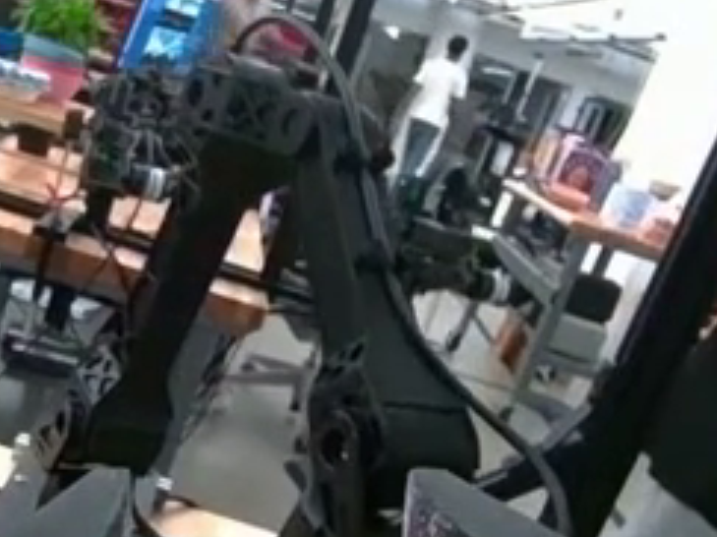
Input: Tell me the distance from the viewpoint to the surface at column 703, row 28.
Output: 202.3 in.
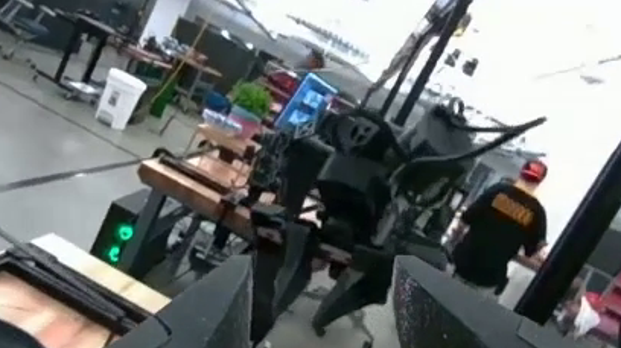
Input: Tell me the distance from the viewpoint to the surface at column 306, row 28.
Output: 211.0 in.
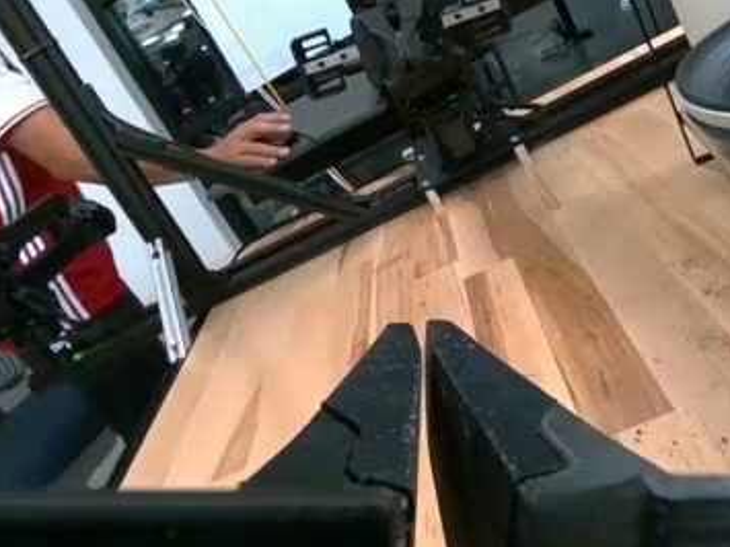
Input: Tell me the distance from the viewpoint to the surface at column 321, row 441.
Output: 2.6 in.
